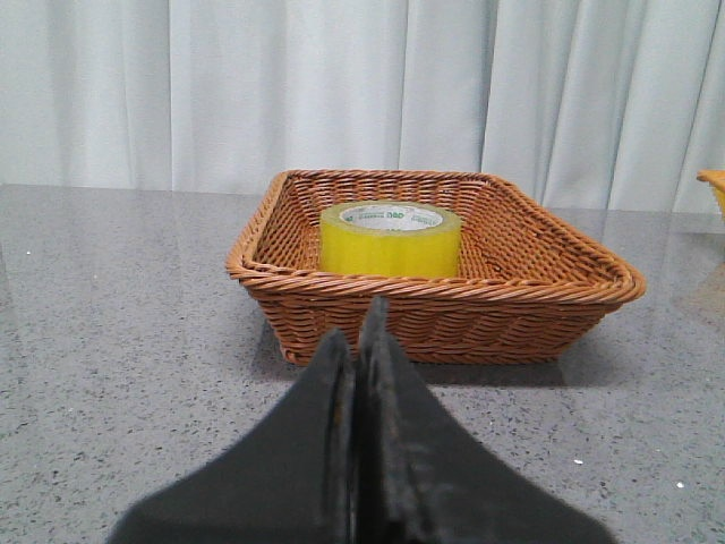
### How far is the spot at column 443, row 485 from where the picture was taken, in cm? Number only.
6.6

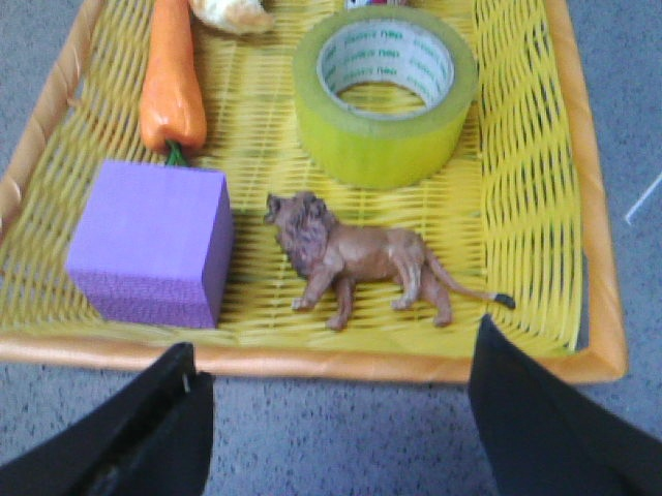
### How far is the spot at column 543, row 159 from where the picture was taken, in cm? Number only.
28.3

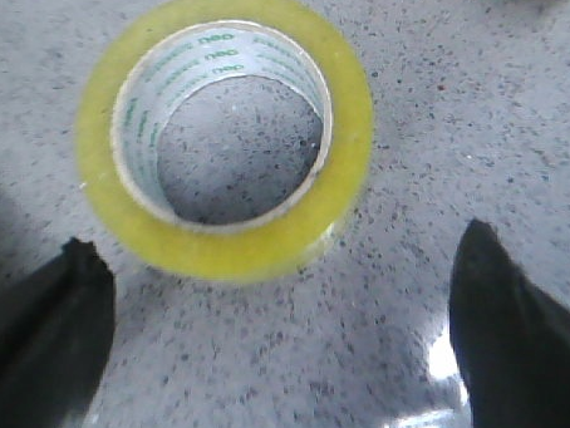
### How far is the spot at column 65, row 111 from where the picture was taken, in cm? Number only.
28.2

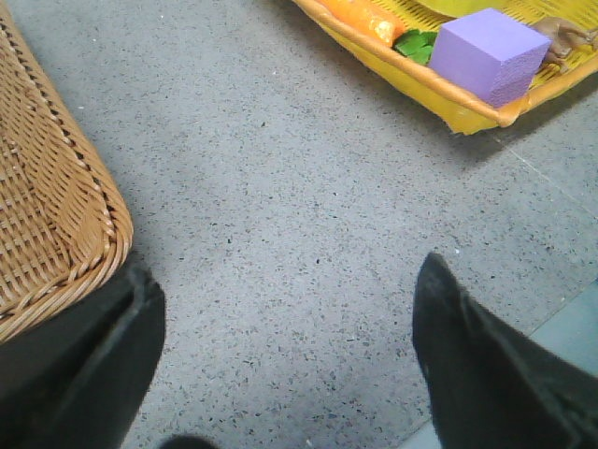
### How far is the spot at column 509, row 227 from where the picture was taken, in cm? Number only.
32.5

